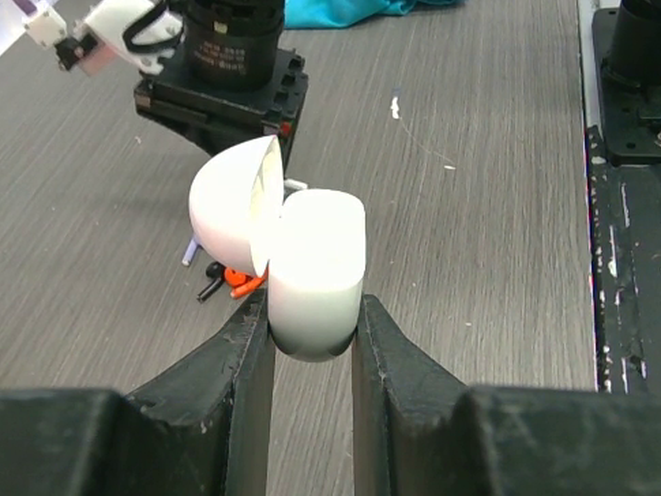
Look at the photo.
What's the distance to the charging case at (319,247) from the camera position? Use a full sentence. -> The scene depth at the charging case at (319,247) is 11.1 cm.
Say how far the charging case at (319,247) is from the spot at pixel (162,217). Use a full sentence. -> From the charging case at (319,247) to the spot at pixel (162,217) it is 35.2 cm.
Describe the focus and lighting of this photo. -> The photo is evenly lit but somewhat soft, with little fine detail.
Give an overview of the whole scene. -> Two dark gripper fingers reach up from the bottom edge to a glossy white object with an open, rounded lid-like part. Behind it on a grey wood-grain surface are some small coloured pieces and a black piece of equipment, with teal fabric at the top. More black hardware runs along the right edge.
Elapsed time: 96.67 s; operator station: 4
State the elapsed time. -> 96.67 s
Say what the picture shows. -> A gripper with dark fingers is at a rounded white object that looks like an open case, above a grey wood-grain surface.
